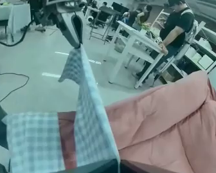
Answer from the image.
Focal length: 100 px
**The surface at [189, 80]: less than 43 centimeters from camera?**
yes

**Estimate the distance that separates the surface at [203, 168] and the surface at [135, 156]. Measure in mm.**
280 millimeters

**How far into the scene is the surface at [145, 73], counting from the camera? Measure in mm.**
1530 millimeters

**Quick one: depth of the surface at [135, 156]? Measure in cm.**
31.7 centimeters

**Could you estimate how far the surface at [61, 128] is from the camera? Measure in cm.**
21.8 centimeters

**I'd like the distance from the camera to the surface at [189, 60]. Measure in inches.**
82.2 inches

